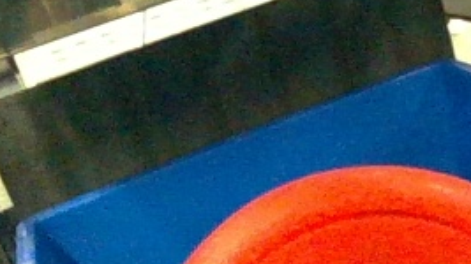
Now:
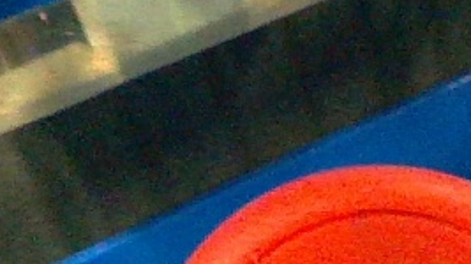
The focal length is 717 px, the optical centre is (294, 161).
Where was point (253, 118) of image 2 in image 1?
[226, 95]
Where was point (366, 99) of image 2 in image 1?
[328, 84]
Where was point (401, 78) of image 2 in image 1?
[361, 67]
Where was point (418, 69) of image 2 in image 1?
[377, 60]
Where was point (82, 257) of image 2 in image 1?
[75, 202]
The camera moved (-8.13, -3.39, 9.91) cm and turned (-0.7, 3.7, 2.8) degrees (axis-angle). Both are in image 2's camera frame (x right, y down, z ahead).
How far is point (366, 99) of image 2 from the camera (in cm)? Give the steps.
Same point in image 1: (328, 84)
Lens distortion: small
Corrected for the turn = (328, 84) rotated by (0.7, -3.7, -2.8) degrees = (278, 75)
Disparity in x = 278 - 366 = -88 px
Pixels from centre = 278 - 294 = -16 px
Depth = (focal length * move right - pixels from centre * move ahead) / disparity = (717 * (-8.13) - (-16) * 9.91) / (-88) = (-5829.21 - (-158.56)) / (-88) = -5670.65 / (-88) = 64.4 cm
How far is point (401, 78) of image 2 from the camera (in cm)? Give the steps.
Same point in image 1: (361, 67)
Lens distortion: small
Corrected for the turn = (361, 67) rotated by (0.7, -3.7, -2.8) degrees = (310, 56)
Disparity in x = 310 - 401 = -91 px
Pixels from centre = 310 - 294 = 16 px
Depth = (focal length * move right - pixels from centre * move ahead) / disparity = (717 * (-8.13) - 16 * 9.91) / (-91) = (-5829.21 - 158.56) / (-91) = -5987.77 / (-91) = 65.8 cm
